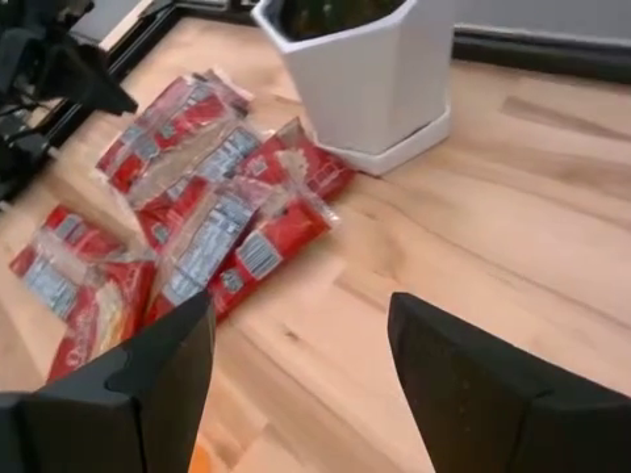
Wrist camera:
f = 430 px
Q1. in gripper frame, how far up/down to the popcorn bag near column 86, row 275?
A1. 13.9 centimetres down

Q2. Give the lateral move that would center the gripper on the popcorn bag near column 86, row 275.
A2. 20.3 centimetres to the left

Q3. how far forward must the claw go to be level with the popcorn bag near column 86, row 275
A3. 31.6 centimetres

